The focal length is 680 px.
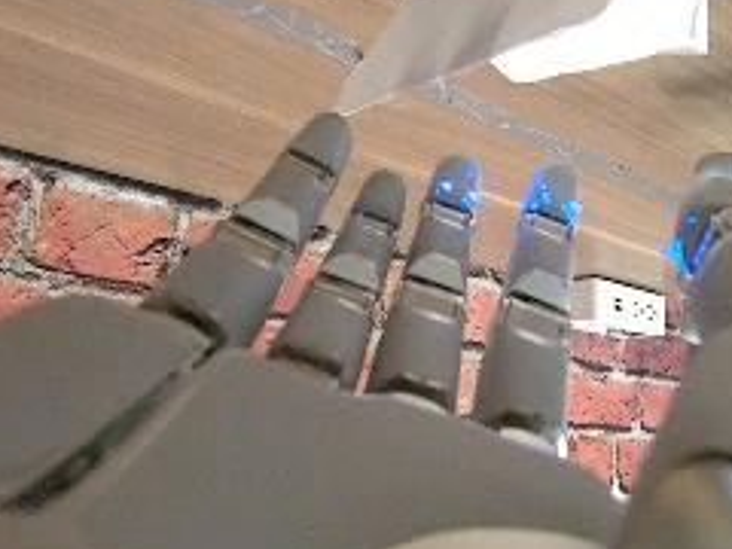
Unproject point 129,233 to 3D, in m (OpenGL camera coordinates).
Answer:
(-0.165, 0.029, -0.525)

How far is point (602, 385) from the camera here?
0.823m

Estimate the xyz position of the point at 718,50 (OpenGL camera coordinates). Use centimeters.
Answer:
(15.9, 9.3, -27.9)

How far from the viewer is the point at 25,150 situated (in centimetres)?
49.0

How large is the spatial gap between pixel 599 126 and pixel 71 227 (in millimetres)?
360

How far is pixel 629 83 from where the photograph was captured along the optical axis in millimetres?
315

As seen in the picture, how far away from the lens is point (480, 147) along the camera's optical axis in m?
0.412

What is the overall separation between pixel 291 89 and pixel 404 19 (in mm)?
125

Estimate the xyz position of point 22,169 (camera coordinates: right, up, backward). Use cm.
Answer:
(-22.2, 6.6, -49.1)

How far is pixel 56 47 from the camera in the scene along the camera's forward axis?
0.346m

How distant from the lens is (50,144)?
1.561 feet

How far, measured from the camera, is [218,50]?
1.089 feet

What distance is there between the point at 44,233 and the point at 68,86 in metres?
0.138

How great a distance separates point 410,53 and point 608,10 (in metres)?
0.077

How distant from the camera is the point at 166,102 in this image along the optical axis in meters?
0.393

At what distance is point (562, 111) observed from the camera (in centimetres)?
35.1

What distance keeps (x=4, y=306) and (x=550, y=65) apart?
0.371m
